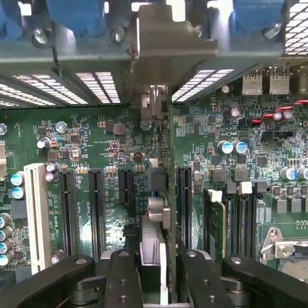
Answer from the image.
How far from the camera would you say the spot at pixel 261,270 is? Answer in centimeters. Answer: 9
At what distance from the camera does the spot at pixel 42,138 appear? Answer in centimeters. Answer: 17
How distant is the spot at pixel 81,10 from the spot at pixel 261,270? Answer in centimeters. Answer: 10
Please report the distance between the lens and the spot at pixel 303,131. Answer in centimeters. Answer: 19
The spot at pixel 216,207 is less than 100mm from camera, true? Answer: no
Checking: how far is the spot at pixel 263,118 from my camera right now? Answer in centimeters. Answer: 17
